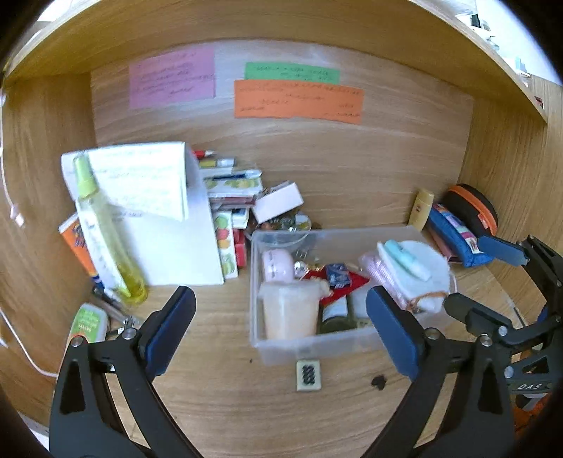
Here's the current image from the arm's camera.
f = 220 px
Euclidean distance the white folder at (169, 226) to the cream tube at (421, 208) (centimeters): 46.3
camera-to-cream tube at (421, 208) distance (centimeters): 39.2
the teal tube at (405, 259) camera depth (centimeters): 22.5
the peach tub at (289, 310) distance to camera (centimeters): 19.6
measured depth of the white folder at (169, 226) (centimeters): 24.4
